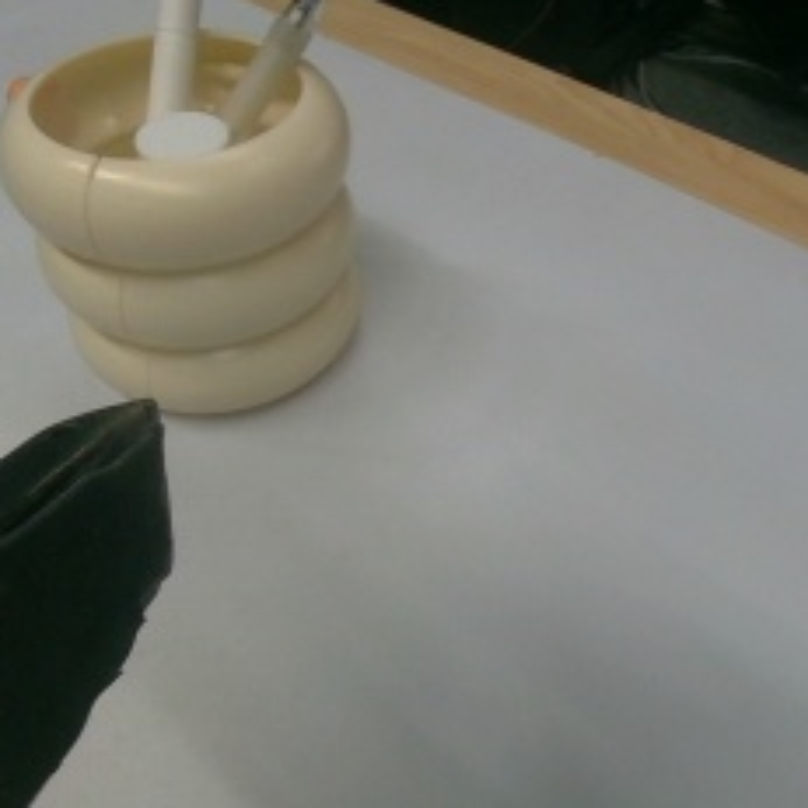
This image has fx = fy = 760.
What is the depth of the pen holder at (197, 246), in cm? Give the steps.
Real span ≈ 9.0 cm
Edge pixels: (41, 234), (352, 214)
Span in the image = sqrt((352 - 41)^2 + (234 - 214)^2) = 312 px
Depth = focal length * real span / span in the image = 760 * 9.0 / 312 = 21.9 cm
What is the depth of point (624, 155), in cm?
43.3
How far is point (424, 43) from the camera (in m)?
0.51
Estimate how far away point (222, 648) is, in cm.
21.4
